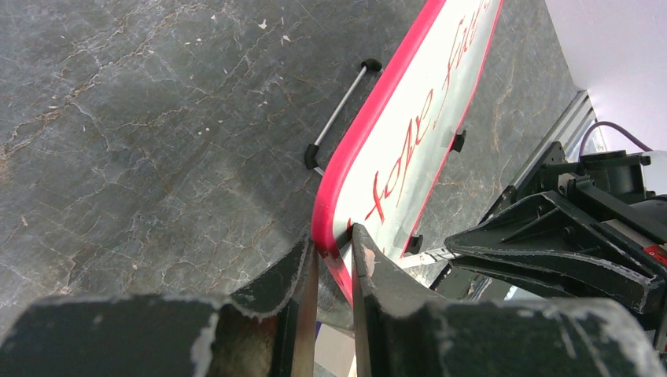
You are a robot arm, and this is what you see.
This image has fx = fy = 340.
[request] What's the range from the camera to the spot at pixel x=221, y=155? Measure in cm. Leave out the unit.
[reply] 29.3
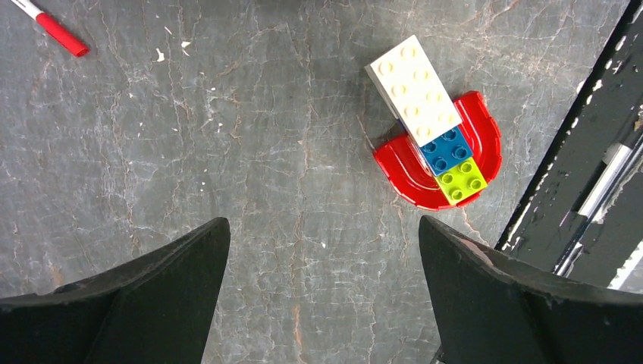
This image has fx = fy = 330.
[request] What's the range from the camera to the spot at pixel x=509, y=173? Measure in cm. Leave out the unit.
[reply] 29.8
